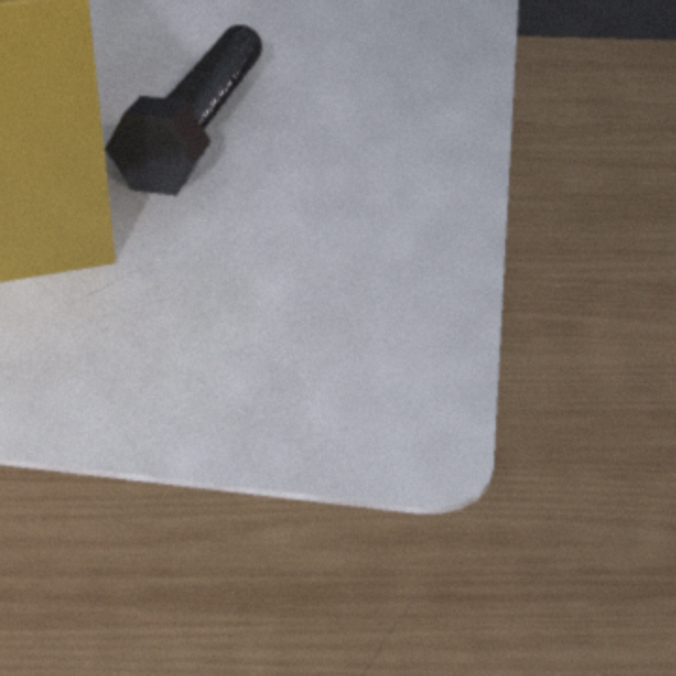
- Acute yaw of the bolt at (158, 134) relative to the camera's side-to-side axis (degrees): 78
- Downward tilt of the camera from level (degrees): 34
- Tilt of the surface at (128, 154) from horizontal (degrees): 90
